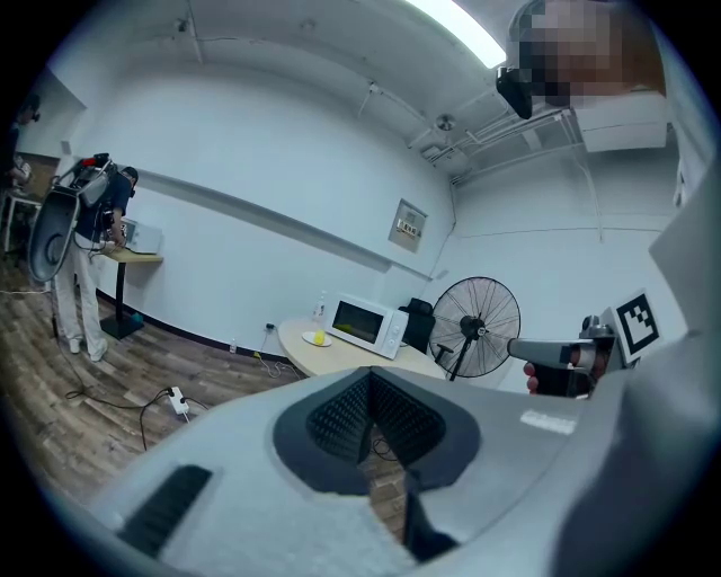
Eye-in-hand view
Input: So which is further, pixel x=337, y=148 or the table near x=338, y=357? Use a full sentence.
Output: Of pixel x=337, y=148 and the table near x=338, y=357, the one farther from the camera is pixel x=337, y=148.
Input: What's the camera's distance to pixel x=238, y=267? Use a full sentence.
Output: The range from the camera to pixel x=238, y=267 is 4.7 ft.
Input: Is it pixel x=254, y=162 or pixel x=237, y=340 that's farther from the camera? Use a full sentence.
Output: Of pixel x=254, y=162 and pixel x=237, y=340, the one sitting further away is pixel x=237, y=340.
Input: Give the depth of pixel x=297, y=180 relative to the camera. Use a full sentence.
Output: Pixel x=297, y=180 appears at a camera distance of 4.7 ft.
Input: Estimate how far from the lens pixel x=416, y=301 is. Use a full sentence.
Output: Pixel x=416, y=301 appears at a camera distance of 6.8 ft.
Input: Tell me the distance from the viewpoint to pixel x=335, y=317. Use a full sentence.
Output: Looking through the camera, pixel x=335, y=317 is about 3.2 ft away.
